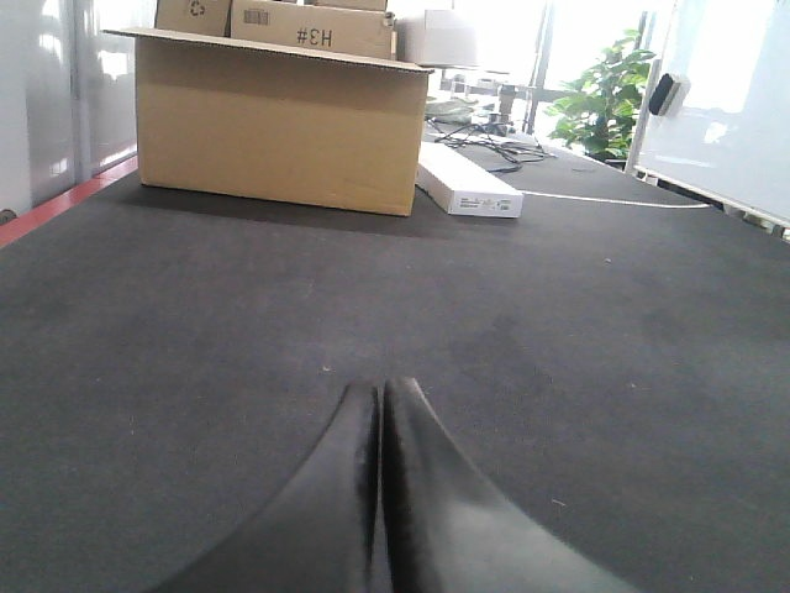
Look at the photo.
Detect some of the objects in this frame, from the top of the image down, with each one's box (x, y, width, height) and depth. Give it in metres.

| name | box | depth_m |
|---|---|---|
| whiteboard | [637, 0, 153, 226] | 1.452 |
| small brown cardboard box | [231, 0, 165, 59] | 0.939 |
| large brown cardboard box | [110, 28, 320, 187] | 0.945 |
| black whiteboard eraser | [648, 74, 32, 42] | 1.667 |
| white box | [416, 142, 107, 75] | 1.104 |

